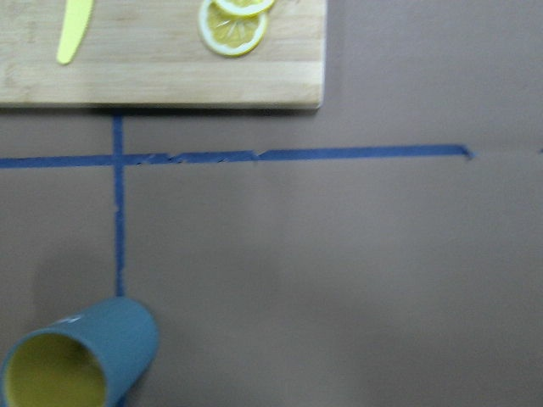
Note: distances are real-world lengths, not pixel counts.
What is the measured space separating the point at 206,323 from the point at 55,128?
228 mm

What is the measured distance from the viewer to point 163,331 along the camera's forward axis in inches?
14.29

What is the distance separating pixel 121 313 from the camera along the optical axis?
0.332 metres

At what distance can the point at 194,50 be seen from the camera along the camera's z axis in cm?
33.5

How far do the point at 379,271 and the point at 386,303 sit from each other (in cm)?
2.9

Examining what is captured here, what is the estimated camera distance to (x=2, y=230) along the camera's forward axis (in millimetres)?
369

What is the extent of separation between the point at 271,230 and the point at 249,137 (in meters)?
0.085

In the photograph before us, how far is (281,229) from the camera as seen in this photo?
0.352 m

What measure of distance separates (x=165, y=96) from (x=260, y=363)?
253mm

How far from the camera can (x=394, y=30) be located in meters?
0.338

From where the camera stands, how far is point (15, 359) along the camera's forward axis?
0.286 meters

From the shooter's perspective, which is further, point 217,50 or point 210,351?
point 210,351

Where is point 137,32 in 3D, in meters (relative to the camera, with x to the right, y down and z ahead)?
(-0.117, -0.146, 0.338)

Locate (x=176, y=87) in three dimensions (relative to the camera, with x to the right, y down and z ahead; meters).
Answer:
(-0.082, -0.098, 0.337)

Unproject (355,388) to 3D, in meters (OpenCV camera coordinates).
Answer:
(0.075, 0.168, 0.352)

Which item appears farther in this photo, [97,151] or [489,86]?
[97,151]

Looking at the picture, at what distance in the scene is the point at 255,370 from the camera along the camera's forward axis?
1.174 feet

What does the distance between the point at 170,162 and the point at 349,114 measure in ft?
0.546

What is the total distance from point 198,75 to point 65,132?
0.138 meters

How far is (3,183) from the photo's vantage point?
367mm

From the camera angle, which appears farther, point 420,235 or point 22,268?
point 22,268
